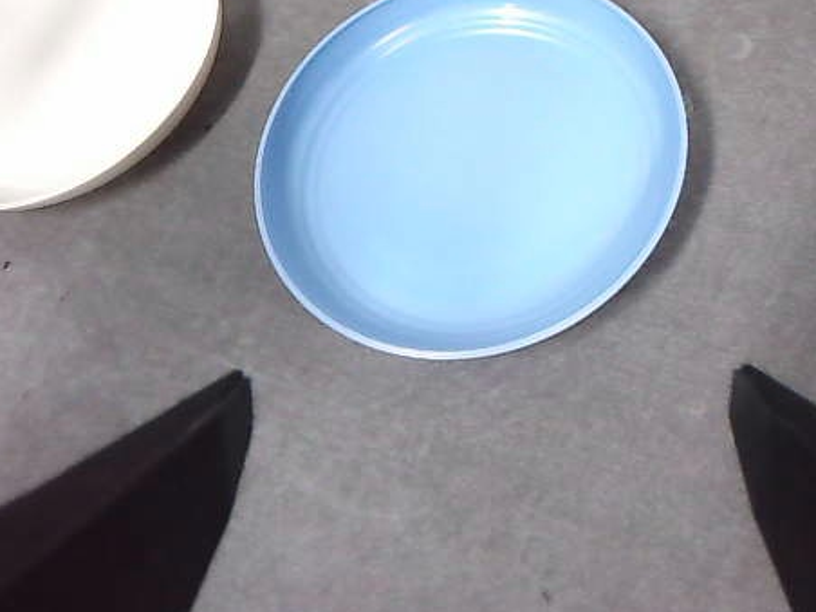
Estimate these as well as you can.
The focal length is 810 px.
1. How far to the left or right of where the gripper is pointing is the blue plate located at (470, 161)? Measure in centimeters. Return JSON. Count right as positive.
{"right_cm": -1.0}
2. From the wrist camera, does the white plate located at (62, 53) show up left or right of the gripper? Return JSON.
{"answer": "left"}
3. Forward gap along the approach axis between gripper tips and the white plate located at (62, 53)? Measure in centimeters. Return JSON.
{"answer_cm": 35.2}
